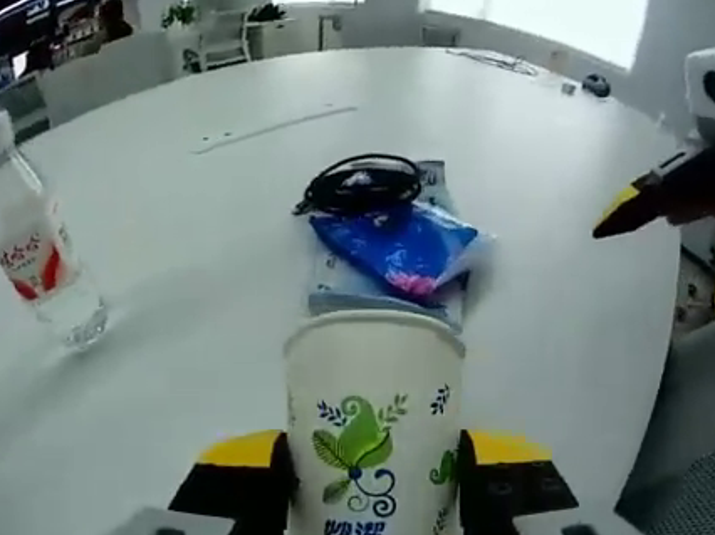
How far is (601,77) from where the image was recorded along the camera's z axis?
1196 millimetres

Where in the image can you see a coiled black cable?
(360, 183)

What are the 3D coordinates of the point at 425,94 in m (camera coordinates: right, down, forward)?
(0.139, -0.365, 0.674)

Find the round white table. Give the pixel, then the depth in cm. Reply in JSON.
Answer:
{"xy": [195, 301], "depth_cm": 24.5}

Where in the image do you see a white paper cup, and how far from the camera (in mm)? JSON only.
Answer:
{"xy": [375, 441], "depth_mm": 85}

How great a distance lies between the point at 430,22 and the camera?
2.335 meters

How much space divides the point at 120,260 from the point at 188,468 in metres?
0.207

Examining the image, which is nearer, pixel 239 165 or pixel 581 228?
pixel 581 228

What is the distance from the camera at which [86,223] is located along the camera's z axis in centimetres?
31.4

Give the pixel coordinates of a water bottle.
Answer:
[34,252]

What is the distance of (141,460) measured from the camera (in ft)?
0.508

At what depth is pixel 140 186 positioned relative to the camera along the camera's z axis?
0.368 m

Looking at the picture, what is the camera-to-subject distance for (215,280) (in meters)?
0.261

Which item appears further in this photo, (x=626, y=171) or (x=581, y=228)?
(x=626, y=171)

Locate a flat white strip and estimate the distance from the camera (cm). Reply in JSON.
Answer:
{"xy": [277, 131], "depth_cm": 48.1}

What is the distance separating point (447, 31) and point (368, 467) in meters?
2.975

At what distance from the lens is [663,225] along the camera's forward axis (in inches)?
14.96

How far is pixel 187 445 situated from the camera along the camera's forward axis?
16.7cm

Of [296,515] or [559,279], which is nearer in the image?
[296,515]

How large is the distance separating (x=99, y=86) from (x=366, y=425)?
3.891 feet

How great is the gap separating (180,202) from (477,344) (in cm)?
32.0

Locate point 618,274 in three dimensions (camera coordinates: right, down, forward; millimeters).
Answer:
(265, 5, 289)
